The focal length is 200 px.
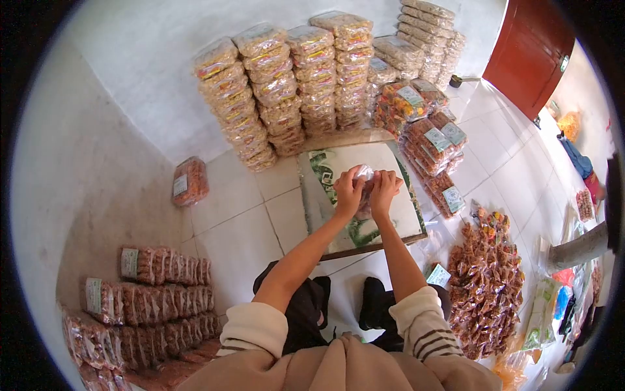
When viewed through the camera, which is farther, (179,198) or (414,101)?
(179,198)

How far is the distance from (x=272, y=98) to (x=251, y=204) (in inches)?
18.58

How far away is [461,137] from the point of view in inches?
25.86

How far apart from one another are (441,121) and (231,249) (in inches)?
42.98

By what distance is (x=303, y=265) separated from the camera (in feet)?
1.112

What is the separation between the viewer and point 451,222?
0.756 metres

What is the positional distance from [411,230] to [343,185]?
329 millimetres

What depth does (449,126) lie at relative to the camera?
2.227 ft

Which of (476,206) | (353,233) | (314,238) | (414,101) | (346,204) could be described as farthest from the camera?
(476,206)

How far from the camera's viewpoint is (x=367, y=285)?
695 millimetres

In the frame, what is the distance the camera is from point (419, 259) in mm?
708

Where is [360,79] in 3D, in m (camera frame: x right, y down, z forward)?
(0.182, -0.500, 0.681)

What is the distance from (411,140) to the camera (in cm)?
75.8

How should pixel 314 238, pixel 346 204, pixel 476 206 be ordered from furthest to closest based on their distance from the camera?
pixel 476 206, pixel 346 204, pixel 314 238

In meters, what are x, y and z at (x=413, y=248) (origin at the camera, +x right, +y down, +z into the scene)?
(0.398, 0.183, 0.732)

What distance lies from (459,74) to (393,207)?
1.537m

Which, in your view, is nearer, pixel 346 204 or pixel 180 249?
pixel 346 204

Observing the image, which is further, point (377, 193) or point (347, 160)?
point (347, 160)

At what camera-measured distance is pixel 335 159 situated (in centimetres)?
70.6

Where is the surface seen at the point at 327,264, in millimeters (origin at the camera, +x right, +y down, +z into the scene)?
(47, 233, 733)

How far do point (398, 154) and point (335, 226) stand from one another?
47.4 centimetres

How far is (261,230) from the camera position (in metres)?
0.854

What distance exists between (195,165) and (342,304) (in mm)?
958
